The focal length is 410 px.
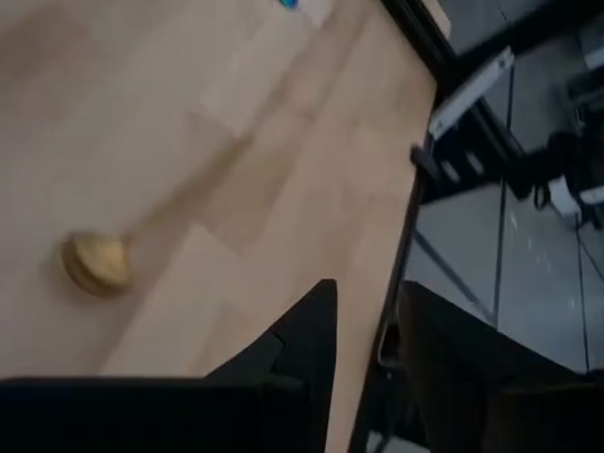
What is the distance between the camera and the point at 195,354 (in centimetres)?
26.0

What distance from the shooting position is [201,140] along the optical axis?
30.2 centimetres

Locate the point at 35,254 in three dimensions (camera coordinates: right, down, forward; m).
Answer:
(-0.134, 0.014, 0.217)

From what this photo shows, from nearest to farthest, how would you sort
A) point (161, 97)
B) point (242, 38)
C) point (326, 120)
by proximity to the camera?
1. point (161, 97)
2. point (242, 38)
3. point (326, 120)

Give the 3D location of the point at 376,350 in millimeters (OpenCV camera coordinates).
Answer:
(69, 113, 366)

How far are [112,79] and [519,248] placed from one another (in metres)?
3.326

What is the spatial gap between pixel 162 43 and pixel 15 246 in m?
0.170

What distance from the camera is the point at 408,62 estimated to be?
1.838ft

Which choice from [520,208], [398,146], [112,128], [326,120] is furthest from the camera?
[520,208]

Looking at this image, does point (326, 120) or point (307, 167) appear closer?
point (307, 167)

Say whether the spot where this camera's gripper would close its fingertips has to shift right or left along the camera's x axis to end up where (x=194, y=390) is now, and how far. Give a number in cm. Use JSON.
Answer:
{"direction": "left", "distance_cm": 2.8}

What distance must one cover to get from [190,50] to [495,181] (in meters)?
0.584

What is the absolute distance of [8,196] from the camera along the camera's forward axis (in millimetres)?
215

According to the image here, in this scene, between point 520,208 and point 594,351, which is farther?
point 594,351

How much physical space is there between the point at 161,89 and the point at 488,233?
281.2 centimetres

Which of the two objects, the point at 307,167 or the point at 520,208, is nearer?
the point at 307,167

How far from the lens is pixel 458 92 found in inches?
21.88

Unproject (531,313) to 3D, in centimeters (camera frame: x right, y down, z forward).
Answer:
(173.0, 65.9, 291.4)

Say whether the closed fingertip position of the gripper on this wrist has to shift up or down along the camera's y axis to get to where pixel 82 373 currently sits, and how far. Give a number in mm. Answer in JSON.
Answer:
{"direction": "down", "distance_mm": 55}

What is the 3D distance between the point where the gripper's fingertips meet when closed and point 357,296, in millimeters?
273

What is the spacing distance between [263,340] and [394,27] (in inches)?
23.09

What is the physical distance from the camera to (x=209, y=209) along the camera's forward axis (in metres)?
0.292

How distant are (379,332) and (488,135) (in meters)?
0.438

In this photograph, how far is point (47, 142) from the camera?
233 millimetres

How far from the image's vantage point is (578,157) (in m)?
0.654

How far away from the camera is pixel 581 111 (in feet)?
14.183

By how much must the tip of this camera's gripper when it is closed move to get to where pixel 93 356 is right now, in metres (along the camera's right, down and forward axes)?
(-0.129, 0.049, 0.114)
